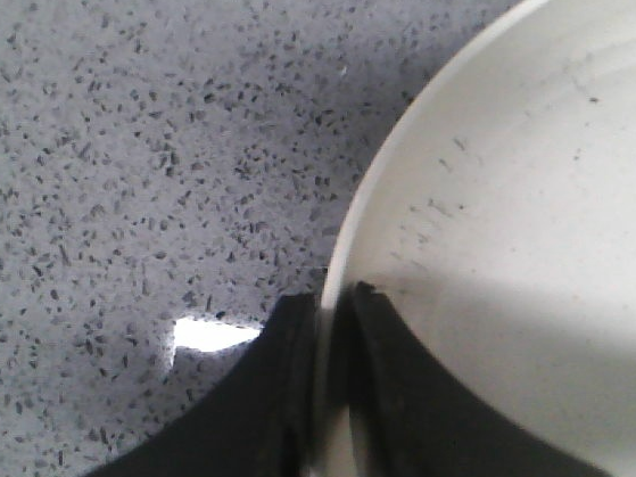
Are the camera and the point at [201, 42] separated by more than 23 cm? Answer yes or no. No
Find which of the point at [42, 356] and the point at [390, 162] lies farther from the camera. The point at [42, 356]
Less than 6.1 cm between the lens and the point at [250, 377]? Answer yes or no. No
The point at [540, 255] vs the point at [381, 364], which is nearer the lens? The point at [381, 364]
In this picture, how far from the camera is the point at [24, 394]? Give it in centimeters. Around 15.0 cm
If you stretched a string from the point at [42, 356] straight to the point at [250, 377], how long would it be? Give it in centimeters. Around 8.9 cm
